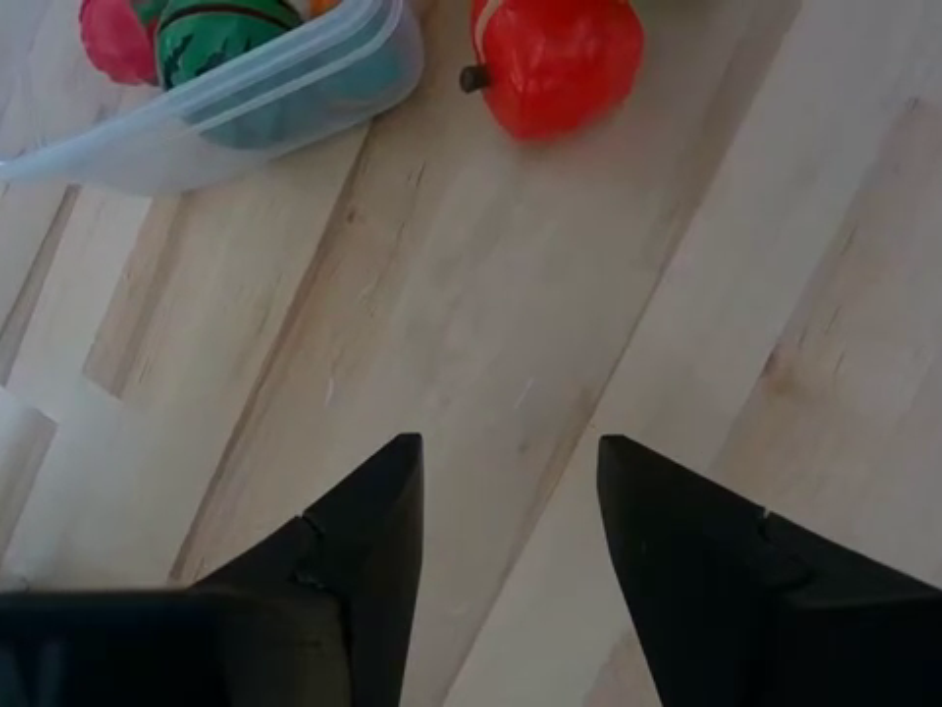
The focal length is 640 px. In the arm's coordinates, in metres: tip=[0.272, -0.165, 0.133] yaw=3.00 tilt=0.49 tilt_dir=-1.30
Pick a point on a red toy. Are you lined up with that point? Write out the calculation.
Red toy: pixel (558, 48)
Going straight down, the gripper lands at: (562, 443)
Gap right in the picture ≈ 0.004 m
Gap up in the picture ≈ 0.134 m
Picture right, in the arm's axes = (cos(yaw), sin(yaw)) = (cos(3.00), sin(3.00)) = (-0.990, 0.141)
Picture up, in the arm's axes = (-sin(yaw), cos(yaw)) = (-0.141, -0.990)
Move = gap right × picture right + gap up × picture up = 0.004 × (-0.990, 0.141) + 0.134 × (-0.141, -0.990) = (-0.023, -0.132) m
Target = tip + move = (0.272, -0.165) + (-0.023, -0.132) = (0.249, -0.297) m
Distance to move = √((-0.023)² + (-0.132)²) = 0.134 m
Lined up (within 0.02 m)? 0.134 ≥ 0.02, so no
